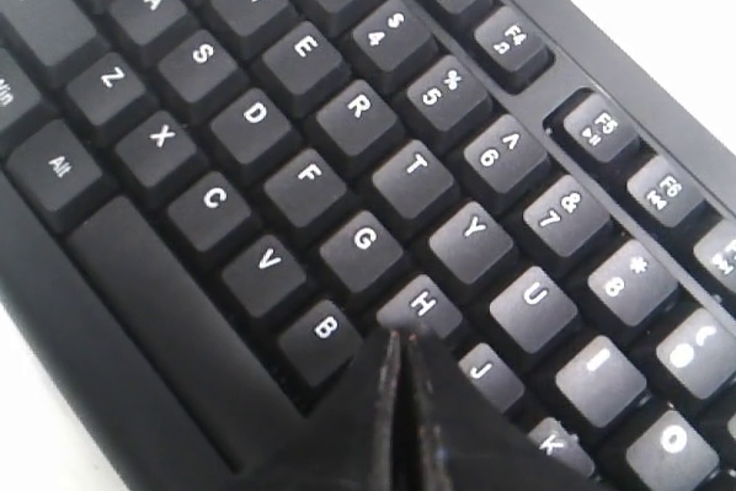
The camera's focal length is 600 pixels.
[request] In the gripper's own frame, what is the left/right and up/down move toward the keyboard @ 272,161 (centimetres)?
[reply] left 2.8, up 4.1
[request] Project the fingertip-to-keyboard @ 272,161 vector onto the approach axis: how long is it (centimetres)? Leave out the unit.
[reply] 3.3
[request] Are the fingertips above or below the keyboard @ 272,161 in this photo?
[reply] below
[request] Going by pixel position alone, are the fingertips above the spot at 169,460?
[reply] yes
